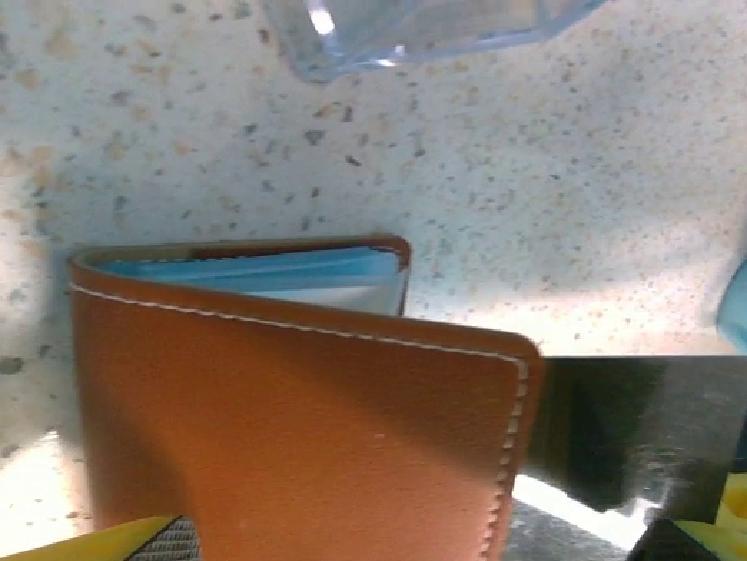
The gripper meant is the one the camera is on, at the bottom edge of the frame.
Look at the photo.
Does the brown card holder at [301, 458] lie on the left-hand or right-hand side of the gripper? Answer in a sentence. Aligning the TCP with the brown card holder at [301, 458] requires a shift to the left.
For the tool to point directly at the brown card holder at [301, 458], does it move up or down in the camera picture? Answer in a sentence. As shown by the wrist cam, the gripper reaches the brown card holder at [301, 458] in aim by moving up.
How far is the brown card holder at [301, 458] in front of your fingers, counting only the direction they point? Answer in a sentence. The along-axis distance from the fingertips to the brown card holder at [301, 458] works out to 5 millimeters.
